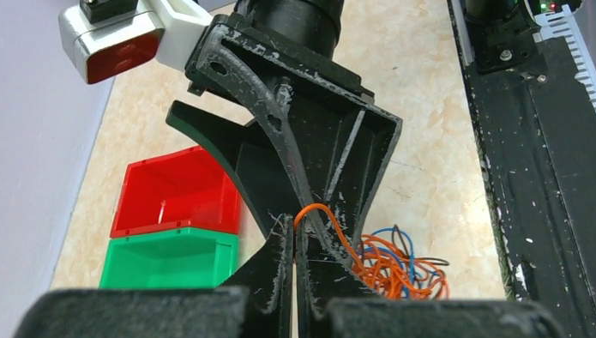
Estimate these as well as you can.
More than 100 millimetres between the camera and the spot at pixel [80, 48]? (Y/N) Y
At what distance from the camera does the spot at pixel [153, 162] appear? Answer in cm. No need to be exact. I'd say 55 centimetres.
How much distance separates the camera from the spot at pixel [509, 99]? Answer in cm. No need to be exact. The camera is 45 centimetres from the spot at pixel [509, 99].
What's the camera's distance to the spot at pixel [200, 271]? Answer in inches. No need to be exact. It's roughly 20 inches from the lens.
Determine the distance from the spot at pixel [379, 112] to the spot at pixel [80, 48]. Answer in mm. Somewhere around 139 millimetres.
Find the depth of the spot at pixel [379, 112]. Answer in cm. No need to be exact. The spot at pixel [379, 112] sits about 18 centimetres away.
